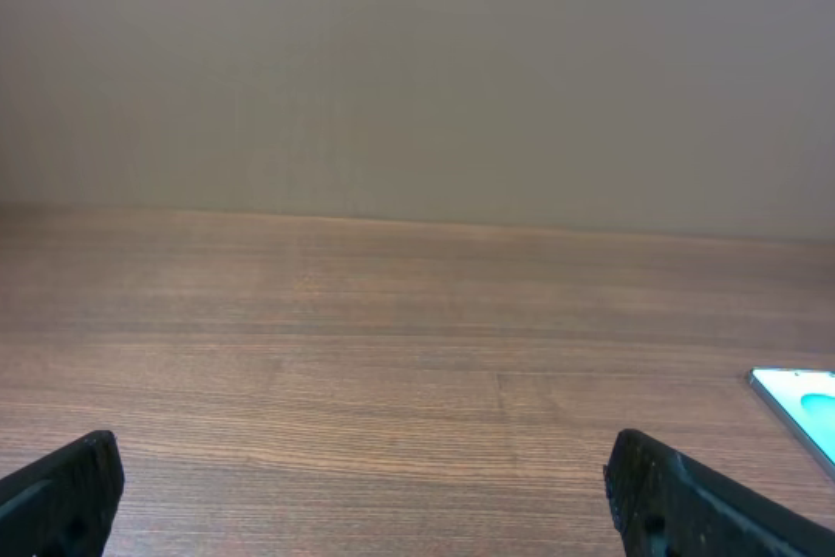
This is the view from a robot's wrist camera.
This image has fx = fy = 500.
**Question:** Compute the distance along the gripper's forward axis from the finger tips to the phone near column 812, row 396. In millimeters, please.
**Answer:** 217

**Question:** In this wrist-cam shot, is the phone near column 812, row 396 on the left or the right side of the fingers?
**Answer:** right

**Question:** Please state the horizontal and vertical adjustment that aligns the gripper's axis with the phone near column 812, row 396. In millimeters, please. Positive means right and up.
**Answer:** 322, -162

